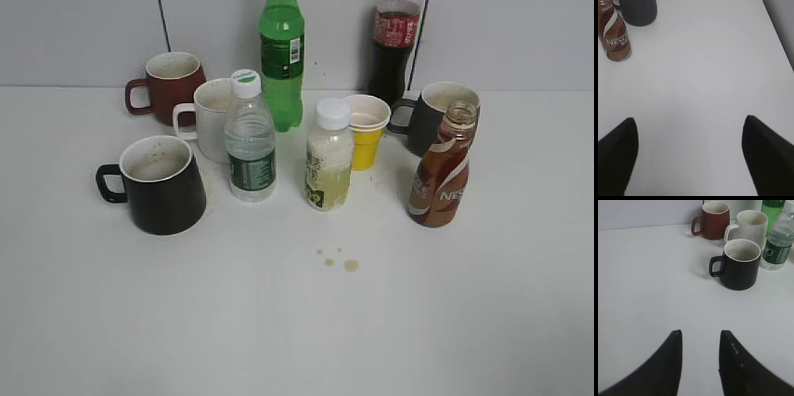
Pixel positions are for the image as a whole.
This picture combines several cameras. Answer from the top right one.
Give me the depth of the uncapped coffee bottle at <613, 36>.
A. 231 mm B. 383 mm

B. 383 mm

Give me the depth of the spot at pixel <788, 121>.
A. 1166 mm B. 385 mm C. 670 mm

B. 385 mm

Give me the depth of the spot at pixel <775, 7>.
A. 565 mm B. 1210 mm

A. 565 mm

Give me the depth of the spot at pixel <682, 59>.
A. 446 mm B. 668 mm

A. 446 mm

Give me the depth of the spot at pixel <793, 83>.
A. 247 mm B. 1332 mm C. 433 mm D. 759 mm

C. 433 mm

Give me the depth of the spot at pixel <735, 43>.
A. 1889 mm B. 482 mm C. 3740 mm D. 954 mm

B. 482 mm

